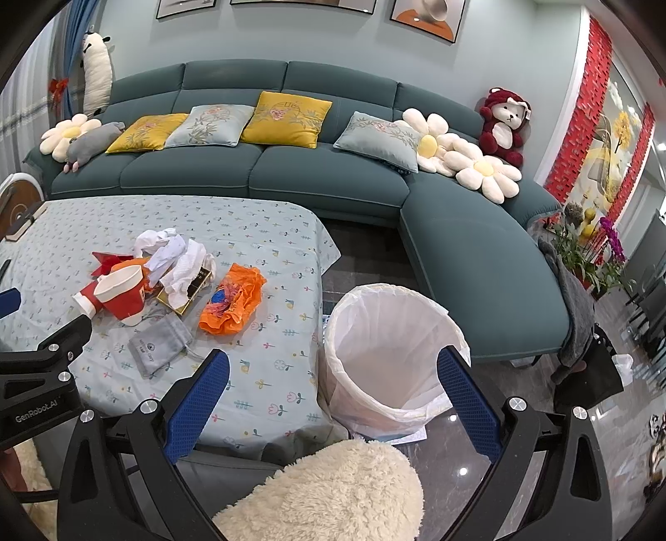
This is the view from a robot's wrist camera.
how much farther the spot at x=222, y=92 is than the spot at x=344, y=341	0.662 m.
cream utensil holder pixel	Not in frame.
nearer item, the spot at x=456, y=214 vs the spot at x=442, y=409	The spot at x=442, y=409.
